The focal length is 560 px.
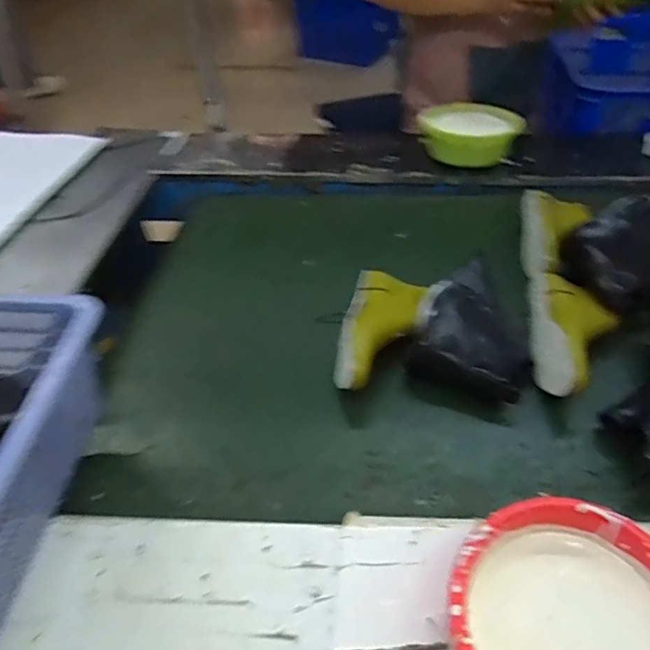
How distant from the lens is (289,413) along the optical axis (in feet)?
2.353

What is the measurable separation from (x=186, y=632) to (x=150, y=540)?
3.94 inches

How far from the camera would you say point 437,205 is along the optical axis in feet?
3.444

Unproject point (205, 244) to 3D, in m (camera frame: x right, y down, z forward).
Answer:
(-0.231, -0.155, 1.154)

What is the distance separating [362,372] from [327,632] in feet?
0.995

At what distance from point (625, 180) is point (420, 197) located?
0.386 metres

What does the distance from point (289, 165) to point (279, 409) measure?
639 mm

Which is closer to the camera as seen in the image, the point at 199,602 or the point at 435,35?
the point at 199,602

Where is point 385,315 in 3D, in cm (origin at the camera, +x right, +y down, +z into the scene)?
(8.4, -1.1, 75.9)

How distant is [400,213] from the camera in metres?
1.033

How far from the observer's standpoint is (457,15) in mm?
1102

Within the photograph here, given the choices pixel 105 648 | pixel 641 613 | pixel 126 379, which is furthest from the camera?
pixel 126 379

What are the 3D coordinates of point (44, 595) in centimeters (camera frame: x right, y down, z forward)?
(-25.2, 24.6, 51.6)

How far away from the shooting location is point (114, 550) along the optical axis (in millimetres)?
543

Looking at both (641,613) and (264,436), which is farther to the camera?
(264,436)

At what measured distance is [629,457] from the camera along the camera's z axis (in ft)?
1.888

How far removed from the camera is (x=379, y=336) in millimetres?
734

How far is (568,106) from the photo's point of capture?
120.5 centimetres

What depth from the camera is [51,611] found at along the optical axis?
0.504 metres

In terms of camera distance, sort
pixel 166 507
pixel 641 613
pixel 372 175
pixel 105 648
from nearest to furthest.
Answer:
pixel 641 613 → pixel 105 648 → pixel 166 507 → pixel 372 175

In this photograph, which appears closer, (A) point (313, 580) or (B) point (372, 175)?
(A) point (313, 580)

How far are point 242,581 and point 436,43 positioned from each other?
1092mm

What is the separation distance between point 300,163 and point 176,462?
2.382 feet
